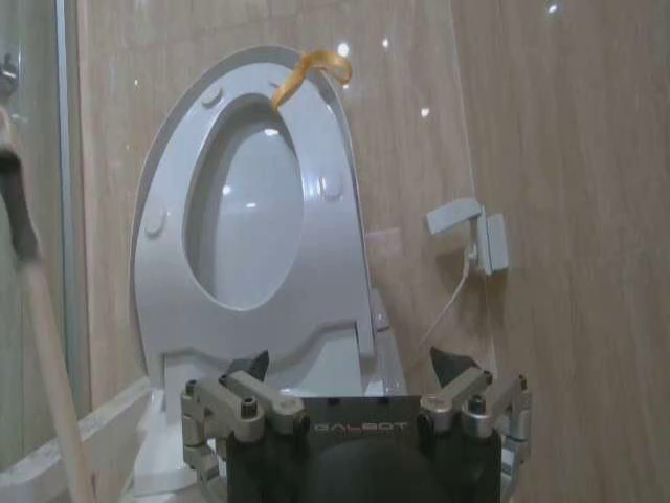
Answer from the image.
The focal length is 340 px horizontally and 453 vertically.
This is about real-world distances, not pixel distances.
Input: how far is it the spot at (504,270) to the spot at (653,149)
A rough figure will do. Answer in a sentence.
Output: distance from the spot at (504,270) to the spot at (653,149) is roughly 40 cm
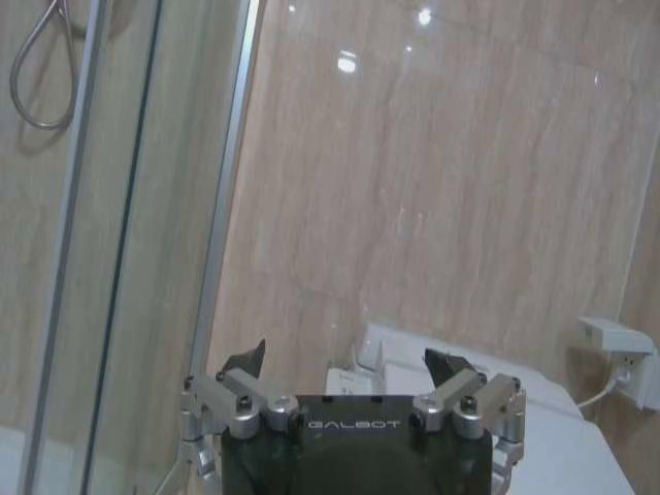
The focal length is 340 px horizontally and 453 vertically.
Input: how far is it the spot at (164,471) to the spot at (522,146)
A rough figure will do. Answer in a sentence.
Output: distance from the spot at (164,471) to the spot at (522,146) is roughly 111 cm
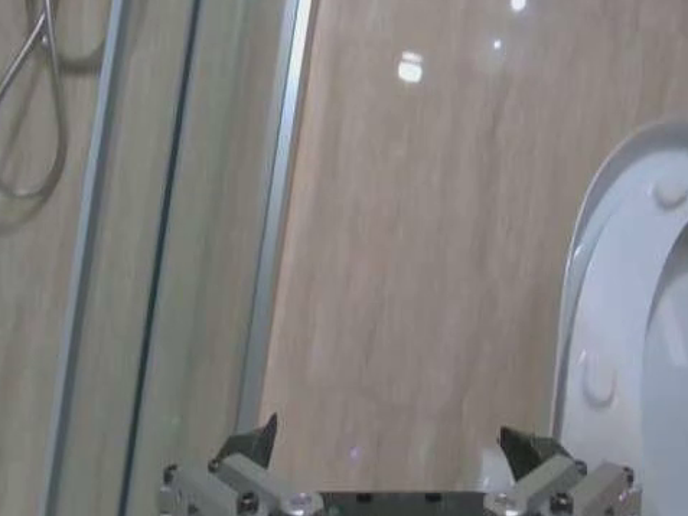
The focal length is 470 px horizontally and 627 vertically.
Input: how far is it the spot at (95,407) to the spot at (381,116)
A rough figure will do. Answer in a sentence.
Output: distance from the spot at (95,407) to the spot at (381,116) is roughly 62 cm
